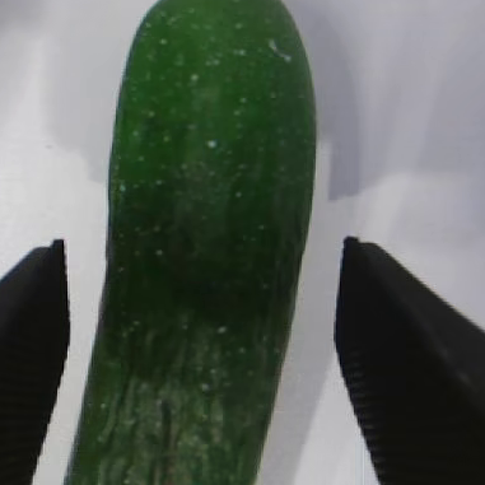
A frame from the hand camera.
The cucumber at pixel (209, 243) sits 1.0 cm from the gripper's fingertips.
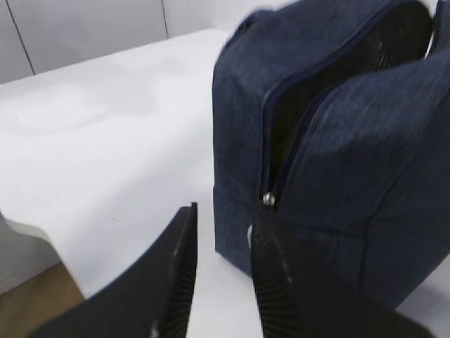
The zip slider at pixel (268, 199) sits 7.7 cm from the gripper's fingertips.
